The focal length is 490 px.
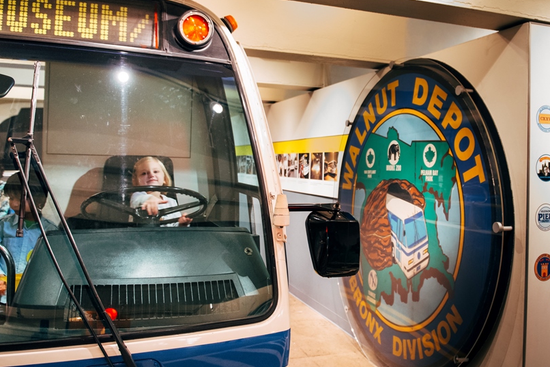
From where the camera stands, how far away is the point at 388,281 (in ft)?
12.9

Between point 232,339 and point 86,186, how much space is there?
0.71 meters

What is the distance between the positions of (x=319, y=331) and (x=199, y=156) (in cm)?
359

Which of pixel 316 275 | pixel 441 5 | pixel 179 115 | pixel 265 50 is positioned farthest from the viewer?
pixel 316 275

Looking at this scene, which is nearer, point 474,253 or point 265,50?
point 474,253

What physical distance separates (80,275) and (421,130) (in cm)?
271

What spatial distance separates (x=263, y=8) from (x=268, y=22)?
0.38 feet

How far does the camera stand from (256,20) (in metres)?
4.18

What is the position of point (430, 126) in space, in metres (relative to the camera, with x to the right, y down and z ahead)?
(1.10, -0.40, 3.44)

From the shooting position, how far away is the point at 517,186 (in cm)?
287

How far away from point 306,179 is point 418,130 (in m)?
2.43

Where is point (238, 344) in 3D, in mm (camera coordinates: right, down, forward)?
(-111, 491, 1502)

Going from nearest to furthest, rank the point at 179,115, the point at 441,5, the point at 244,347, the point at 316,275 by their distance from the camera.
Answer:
the point at 244,347 < the point at 179,115 < the point at 441,5 < the point at 316,275

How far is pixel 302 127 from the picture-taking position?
6.19 m

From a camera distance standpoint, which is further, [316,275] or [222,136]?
[316,275]

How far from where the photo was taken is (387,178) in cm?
397

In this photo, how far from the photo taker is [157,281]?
1.56 meters

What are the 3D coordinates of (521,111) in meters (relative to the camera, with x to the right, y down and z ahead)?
(1.44, -0.42, 2.83)

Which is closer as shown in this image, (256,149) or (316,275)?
(256,149)

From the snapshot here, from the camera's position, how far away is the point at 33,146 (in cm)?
150

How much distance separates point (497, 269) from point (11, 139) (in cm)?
262

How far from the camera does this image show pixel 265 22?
13.8 ft

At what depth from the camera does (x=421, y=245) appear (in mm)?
3579
